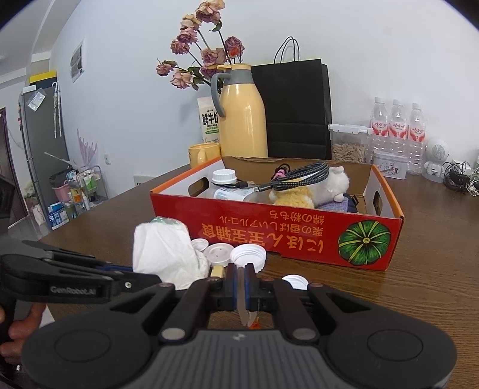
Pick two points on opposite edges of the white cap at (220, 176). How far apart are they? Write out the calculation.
Real size ≈ 3.9 cm
Endpoints: (212, 176), (236, 176)
Size in pixels = 236 − 212 = 24 px
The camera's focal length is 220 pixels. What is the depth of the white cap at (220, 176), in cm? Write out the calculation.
Depth = focal length × real size ÷ size in pixels = 220 × 3.9 ÷ 24 = 35.8 cm
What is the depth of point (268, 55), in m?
0.65
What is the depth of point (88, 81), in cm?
128.6
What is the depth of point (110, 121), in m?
1.31
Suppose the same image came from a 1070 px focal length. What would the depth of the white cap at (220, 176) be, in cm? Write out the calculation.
Depth = focal length × real size ÷ size in pixels = 1070 × 3.9 ÷ 24 = 173.9 cm
